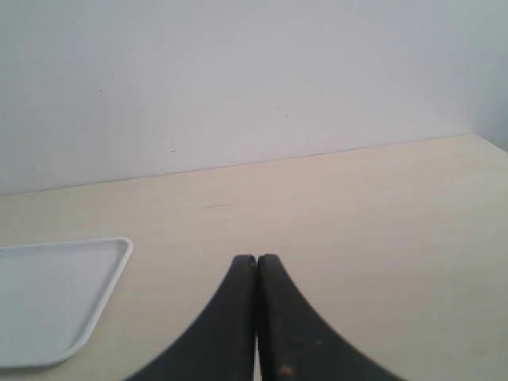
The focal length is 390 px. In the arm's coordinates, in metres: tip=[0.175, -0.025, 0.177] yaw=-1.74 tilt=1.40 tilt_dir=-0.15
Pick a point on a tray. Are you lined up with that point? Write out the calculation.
Tray: at (55, 298)
Going straight down, the gripper lands: below the image
Error right in the image ~ -0.244 m
Error up in the image ~ 0.225 m
Image right, in the arm's axes = (cos(yaw), sin(yaw)) = (cos(-1.74), sin(-1.74)) = (-0.168, -0.986)
Image up, in the arm's axes = (-sin(yaw), cos(yaw)) = (0.986, -0.168)
Move = error right * image right + error up * image up = -0.244 * (-0.168, -0.986) + 0.225 * (0.986, -0.168) = (0.263, 0.203) m
New position = tip + move = (0.175, -0.025) + (0.263, 0.203) = (0.438, 0.178) m
Distance to move = sqrt(0.263**2 + 0.203**2) = 0.332 m
Lined up (within 0.02 m)? 0.332 >= 0.02, so no
